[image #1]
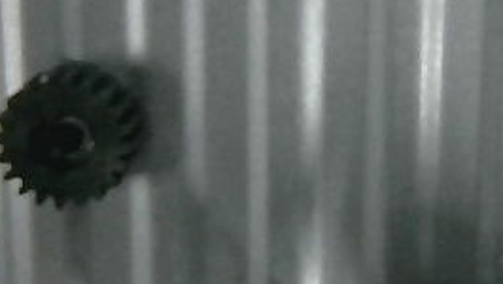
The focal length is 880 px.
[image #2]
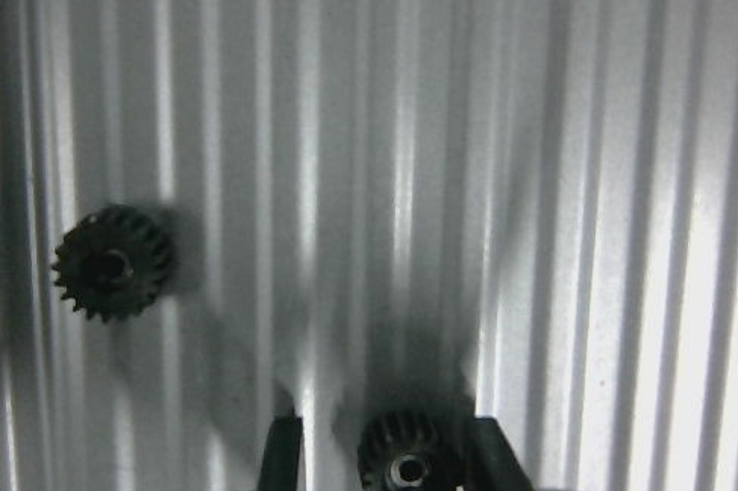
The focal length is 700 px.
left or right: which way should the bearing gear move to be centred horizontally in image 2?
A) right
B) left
A
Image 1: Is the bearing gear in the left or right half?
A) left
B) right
A
